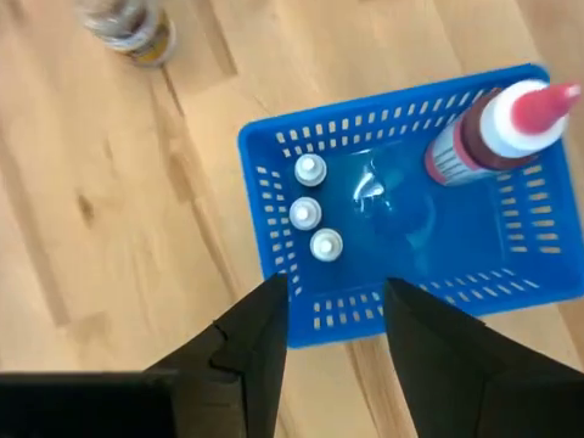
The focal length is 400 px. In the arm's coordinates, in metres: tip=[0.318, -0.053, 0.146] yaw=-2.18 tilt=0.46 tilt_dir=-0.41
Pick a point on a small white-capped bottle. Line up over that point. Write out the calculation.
Small white-capped bottle: at (325, 241)
Going straight down, the gripper lands at: (339, 277)
Error right in the picture ≈ -0.007 m
Error up in the picture ≈ 0.020 m
Picture right, in the arm's axes = (cos(yaw), sin(yaw)) = (cos(-2.18), sin(-2.18)) = (-0.572, -0.820)
Picture up, in the arm's axes = (-sin(yaw), cos(yaw)) = (0.820, -0.572)
Move = error right · picture right + error up · picture up = -0.007 · (-0.572, -0.820) + 0.020 · (0.820, -0.572) = (0.020, -0.006) m
New position = tip + move = (0.318, -0.053) + (0.020, -0.006) = (0.338, -0.059) m
Distance to move = √(0.020² + (-0.006)²) = 0.021 m
Lined up already (within 0.02 m)? 0.021 ≥ 0.02, so no
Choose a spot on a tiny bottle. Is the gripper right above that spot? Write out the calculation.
Tiny bottle: at (305, 208)
Going straight down, the gripper lands at: (339, 277)
Error right in the picture ≈ -0.017 m
Error up in the picture ≈ 0.037 m
Picture right, in the arm's axes = (cos(yaw), sin(yaw)) = (cos(-2.18), sin(-2.18)) = (-0.572, -0.820)
Picture up, in the arm's axes = (-sin(yaw), cos(yaw)) = (0.820, -0.572)
Move = error right · picture right + error up · picture up = -0.017 · (-0.572, -0.820) + 0.037 · (0.820, -0.572) = (0.040, -0.007) m
New position = tip + move = (0.318, -0.053) + (0.040, -0.007) = (0.358, -0.060) m
Distance to move = √(0.040² + (-0.007)²) = 0.041 m
Lined up (within 0.02 m)? 0.041 ≥ 0.02, so no
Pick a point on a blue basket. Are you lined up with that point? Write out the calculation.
Blue basket: at (479, 241)
Going straight down, the gripper lands at: (339, 277)
Error right in the picture ≈ 0.086 m
Error up in the picture ≈ 0.022 m
Picture right, in the arm's axes = (cos(yaw), sin(yaw)) = (cos(-2.18), sin(-2.18)) = (-0.572, -0.820)
Picture up, in the arm's axes = (-sin(yaw), cos(yaw)) = (0.820, -0.572)
Move = error right · picture right + error up · picture up = 0.086 · (-0.572, -0.820) + 0.022 · (0.820, -0.572) = (-0.031, -0.083) m
New position = tip + move = (0.318, -0.053) + (-0.031, -0.083) = (0.287, -0.136) m
Distance to move = √((-0.031)² + (-0.083)²) = 0.089 m
Lined up (within 0.02 m)? 0.089 ≥ 0.02, so no
